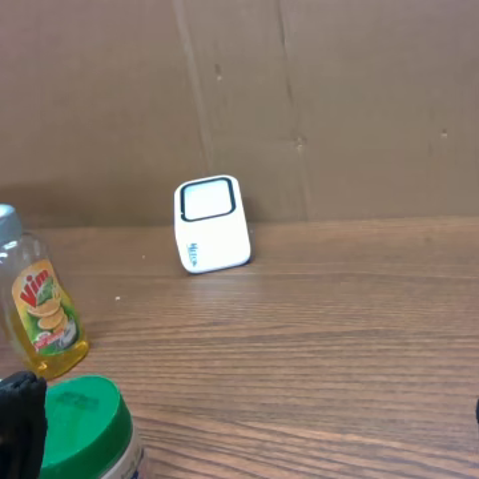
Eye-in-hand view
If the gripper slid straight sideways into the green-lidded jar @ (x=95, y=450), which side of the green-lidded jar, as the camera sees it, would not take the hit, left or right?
left
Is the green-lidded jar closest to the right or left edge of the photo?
left
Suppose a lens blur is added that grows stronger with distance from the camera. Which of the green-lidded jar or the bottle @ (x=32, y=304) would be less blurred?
the green-lidded jar
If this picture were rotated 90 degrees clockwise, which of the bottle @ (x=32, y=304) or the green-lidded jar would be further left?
the green-lidded jar
